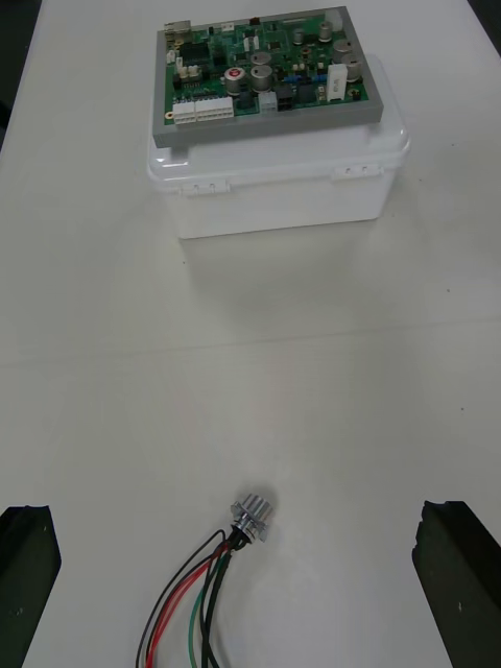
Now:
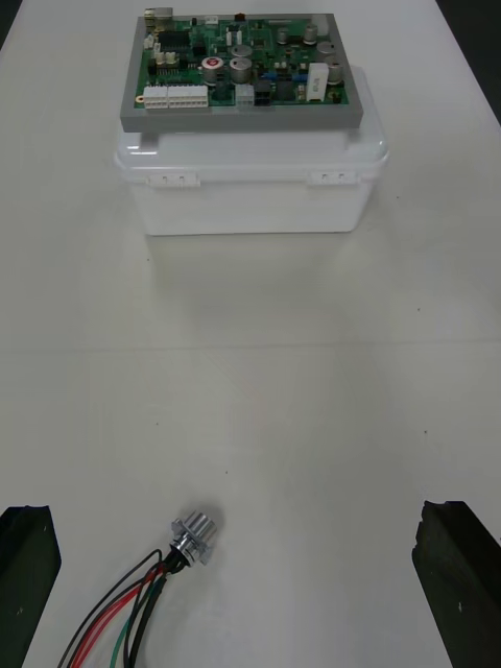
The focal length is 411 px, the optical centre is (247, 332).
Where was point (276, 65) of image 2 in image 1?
[294, 67]
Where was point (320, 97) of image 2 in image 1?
[341, 96]
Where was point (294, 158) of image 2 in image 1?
[318, 156]
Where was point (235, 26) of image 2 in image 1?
[251, 31]
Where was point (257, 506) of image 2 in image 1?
[307, 487]
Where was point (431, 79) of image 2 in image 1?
[447, 52]
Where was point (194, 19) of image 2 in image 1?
[211, 28]
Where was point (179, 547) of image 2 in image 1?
[240, 526]
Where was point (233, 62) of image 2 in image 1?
[254, 70]
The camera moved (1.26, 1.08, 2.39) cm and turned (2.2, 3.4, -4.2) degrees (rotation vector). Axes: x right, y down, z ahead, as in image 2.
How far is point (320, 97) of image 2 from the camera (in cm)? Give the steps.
Match in image 1: (341, 96)
Lens distortion: small
With the camera's turn undone = (341, 96) rotated by (-2.2, -3.4, 4.2) degrees = (330, 126)
Disparity in y = 126 - 97 = 29 px
Pixels from centre = 126 - 332 = -206 px
Depth = (focal length · move down - pixels from centre · move ahead) / disparity = (411 · 1.08 - (-206) · 2.39) / 29 = (443.88 - (-492.34)) / 29 = 936.22 / 29 = 32.3 cm
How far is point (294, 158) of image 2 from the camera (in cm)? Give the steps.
Match in image 1: (318, 156)
Lens distortion: small
With the camera's turn undone = (318, 156) rotated by (-2.2, -3.4, 4.2) degrees = (304, 181)
Disparity in y = 181 - 158 = 23 px
Pixels from centre = 181 - 332 = -151 px
Depth = (focal length · move down - pixels from centre · move ahead) / disparity = (411 · 1.08 - (-151) · 2.39) / 23 = (443.88 - (-360.89)) / 23 = 804.77 / 23 = 35.0 cm
